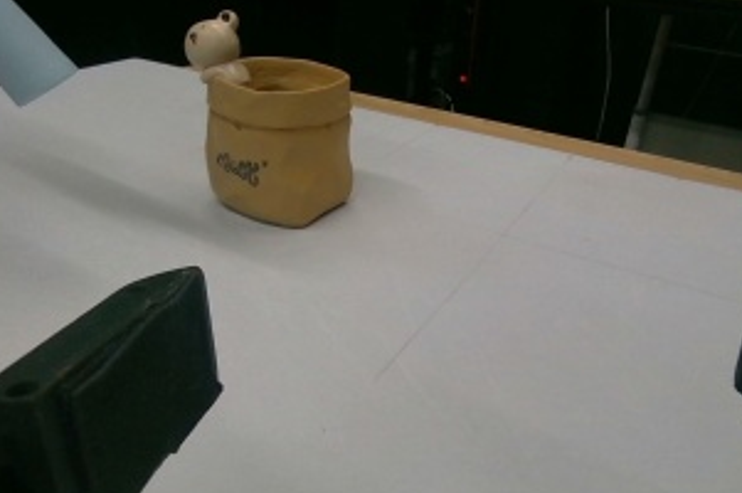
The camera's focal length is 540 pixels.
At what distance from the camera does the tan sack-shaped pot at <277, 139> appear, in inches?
10.8 in.
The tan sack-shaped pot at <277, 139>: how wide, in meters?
0.079 m.
